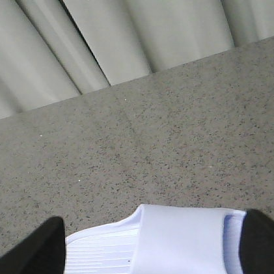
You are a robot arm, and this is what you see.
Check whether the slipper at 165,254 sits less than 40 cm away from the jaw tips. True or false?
True
